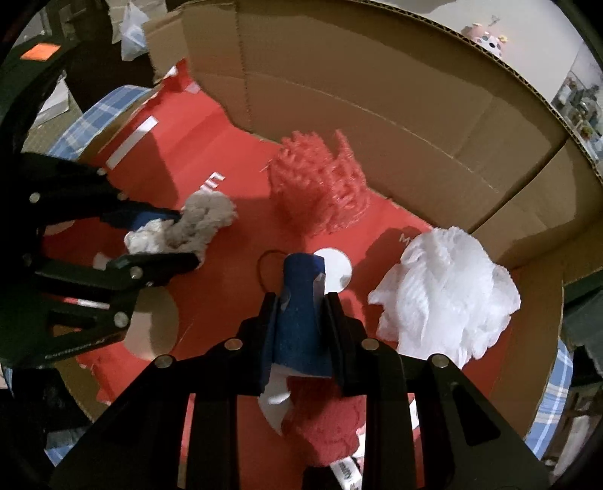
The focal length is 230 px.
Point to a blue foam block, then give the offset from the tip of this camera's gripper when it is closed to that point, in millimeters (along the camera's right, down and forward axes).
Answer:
[300, 301], offset (-1, -6, -16)

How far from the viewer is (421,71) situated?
84 mm

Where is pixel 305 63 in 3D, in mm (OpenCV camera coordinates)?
(4, -112, 117)

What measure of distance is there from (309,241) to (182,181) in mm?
123

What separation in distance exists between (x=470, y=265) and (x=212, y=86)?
9.44 inches

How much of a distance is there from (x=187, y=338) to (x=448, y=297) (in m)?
0.156

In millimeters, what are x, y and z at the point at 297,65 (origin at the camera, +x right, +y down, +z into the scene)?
(-1, -114, 121)

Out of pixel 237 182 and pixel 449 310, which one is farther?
pixel 237 182

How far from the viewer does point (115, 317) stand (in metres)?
0.074

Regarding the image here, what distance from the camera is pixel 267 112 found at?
0.566 feet

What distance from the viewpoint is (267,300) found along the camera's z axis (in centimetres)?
11.1

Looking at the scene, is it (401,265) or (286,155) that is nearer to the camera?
(401,265)

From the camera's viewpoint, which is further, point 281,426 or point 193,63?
point 193,63

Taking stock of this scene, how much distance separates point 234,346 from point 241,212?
0.114 metres

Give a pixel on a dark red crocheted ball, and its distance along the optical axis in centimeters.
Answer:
[328,426], 9.2 centimeters

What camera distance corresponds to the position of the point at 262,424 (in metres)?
0.113

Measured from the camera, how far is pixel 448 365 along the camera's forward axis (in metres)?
0.060

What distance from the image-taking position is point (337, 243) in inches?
6.49

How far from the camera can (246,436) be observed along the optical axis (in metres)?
0.109
